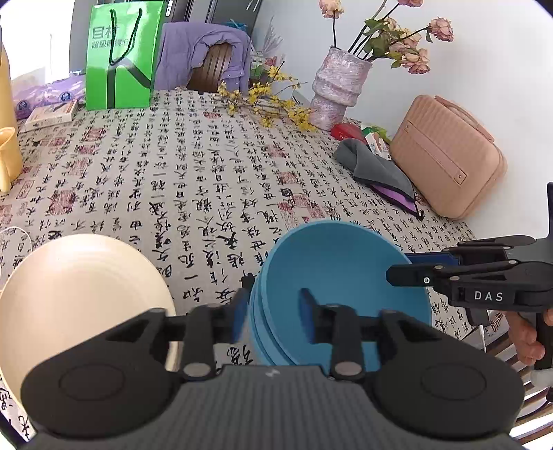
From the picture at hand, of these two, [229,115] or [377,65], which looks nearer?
[229,115]

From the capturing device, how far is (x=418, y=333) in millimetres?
73

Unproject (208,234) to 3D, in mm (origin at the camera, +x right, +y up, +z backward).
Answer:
(-84, -5, -324)

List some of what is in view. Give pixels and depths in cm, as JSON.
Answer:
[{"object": "pink case", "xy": [446, 155], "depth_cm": 50.2}, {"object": "vase", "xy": [335, 89], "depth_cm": 59.6}, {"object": "grey cloth", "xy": [377, 169], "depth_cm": 50.6}]

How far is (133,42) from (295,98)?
1315 millimetres

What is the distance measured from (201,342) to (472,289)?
16.4 centimetres

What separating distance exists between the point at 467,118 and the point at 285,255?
23.85 inches

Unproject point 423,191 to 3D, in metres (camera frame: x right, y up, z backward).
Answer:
(0.387, 0.101, -0.585)

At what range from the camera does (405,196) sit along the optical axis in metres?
0.517

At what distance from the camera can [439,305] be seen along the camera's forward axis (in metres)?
0.354

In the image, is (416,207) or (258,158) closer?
(258,158)

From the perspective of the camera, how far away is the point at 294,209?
1.337 feet

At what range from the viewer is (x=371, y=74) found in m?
0.923

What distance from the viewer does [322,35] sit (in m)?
1.241

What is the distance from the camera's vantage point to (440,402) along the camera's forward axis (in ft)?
0.132

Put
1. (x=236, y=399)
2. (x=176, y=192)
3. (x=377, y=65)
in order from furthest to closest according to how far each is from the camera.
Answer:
(x=377, y=65), (x=176, y=192), (x=236, y=399)

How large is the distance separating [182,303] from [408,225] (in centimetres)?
44.5

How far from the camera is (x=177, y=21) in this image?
10.162ft
